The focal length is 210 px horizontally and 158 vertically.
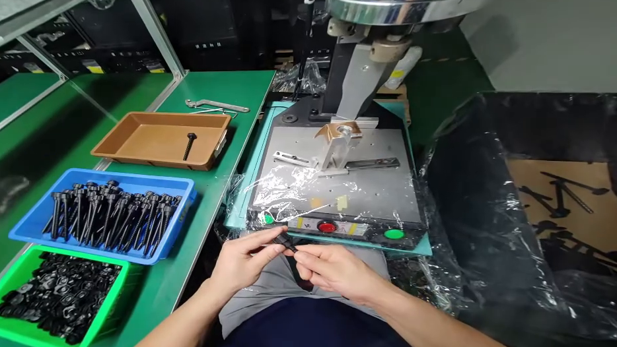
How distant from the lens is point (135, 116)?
58.3 centimetres

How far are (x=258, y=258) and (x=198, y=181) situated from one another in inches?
13.61

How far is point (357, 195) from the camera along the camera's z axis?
50.1 cm

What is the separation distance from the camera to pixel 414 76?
2.300 m

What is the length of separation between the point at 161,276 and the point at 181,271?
0.150 ft

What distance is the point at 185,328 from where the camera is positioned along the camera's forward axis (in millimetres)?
216

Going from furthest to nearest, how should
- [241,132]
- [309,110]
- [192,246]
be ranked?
[309,110], [241,132], [192,246]

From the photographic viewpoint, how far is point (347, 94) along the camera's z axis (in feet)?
1.120

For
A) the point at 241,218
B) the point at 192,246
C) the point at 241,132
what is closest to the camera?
the point at 192,246

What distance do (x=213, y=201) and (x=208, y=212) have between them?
1.52 inches

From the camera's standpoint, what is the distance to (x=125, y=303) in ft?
0.983

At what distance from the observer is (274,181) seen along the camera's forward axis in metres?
0.523

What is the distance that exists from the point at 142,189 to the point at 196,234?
0.231 meters

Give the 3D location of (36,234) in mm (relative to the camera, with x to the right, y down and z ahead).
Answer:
(-652, 195, 336)

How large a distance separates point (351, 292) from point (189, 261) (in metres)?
0.324

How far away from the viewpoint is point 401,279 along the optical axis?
0.509 meters

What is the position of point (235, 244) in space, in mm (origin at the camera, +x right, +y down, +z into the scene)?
(-100, 132, 266)

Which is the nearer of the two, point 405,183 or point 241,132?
point 405,183

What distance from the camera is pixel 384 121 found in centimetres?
69.9

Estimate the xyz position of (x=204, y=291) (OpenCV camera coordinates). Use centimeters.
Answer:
(-14.1, 22.1, 24.7)

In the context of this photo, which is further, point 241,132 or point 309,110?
point 309,110

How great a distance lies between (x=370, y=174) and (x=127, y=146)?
2.412ft

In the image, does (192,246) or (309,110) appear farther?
(309,110)
